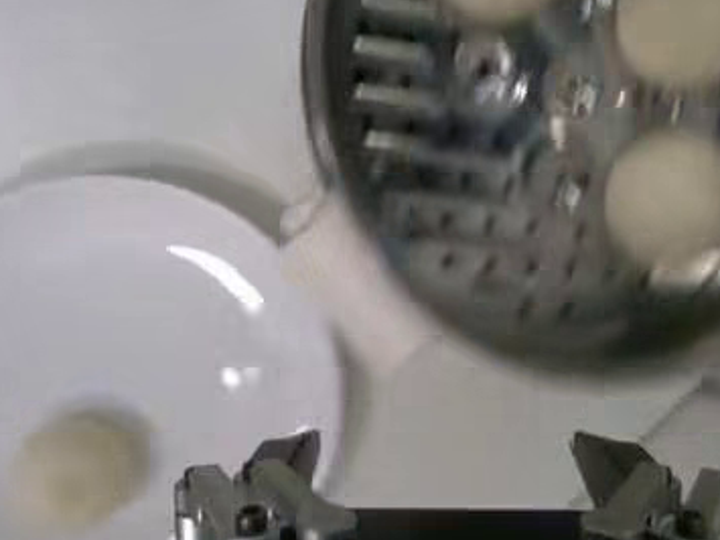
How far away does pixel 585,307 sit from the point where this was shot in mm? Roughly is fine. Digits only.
364

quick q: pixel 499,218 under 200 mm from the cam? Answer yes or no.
no

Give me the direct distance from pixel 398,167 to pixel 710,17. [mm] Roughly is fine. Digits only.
177

